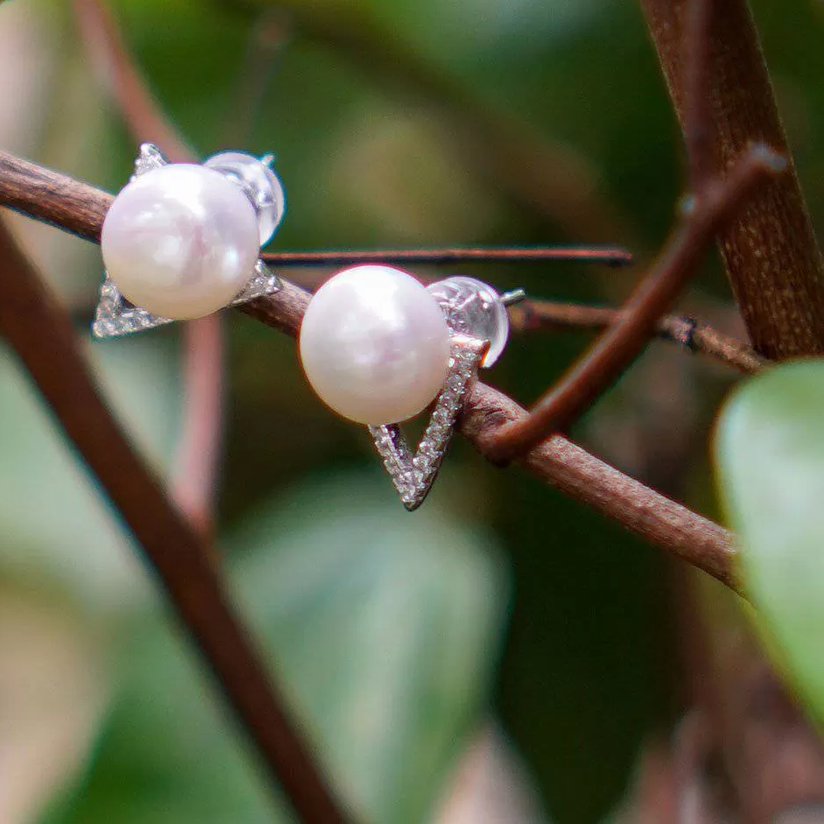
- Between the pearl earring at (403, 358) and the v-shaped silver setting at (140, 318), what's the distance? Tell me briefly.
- That's roughly 1.5 cm.
